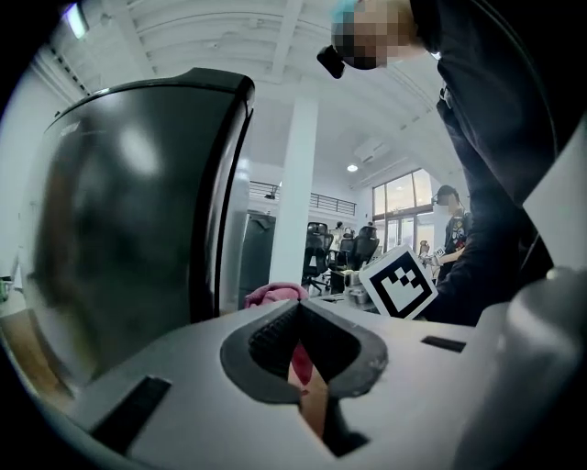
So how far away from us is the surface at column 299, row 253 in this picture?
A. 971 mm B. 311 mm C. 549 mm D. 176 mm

A

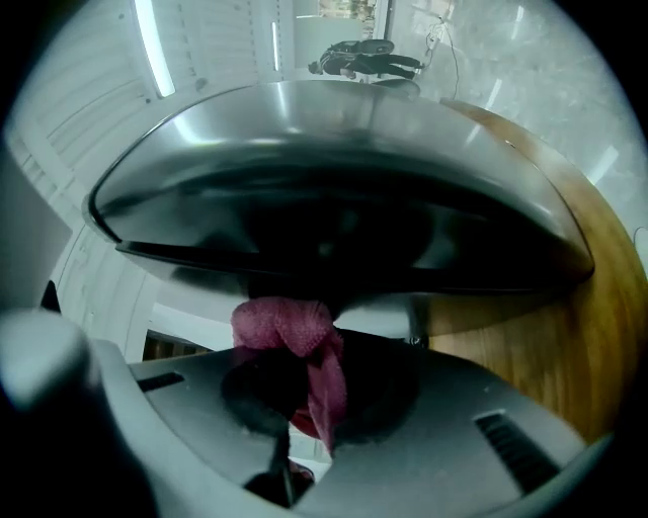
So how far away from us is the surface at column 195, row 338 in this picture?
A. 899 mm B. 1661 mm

A

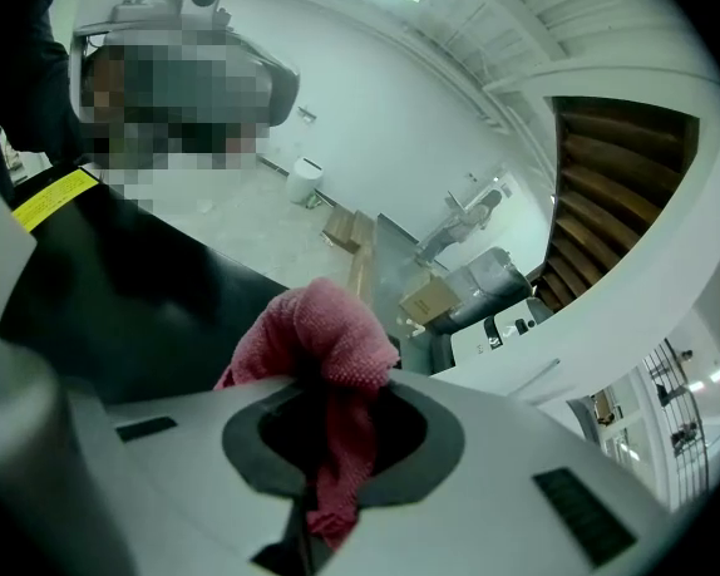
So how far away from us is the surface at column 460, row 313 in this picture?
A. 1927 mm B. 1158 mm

A

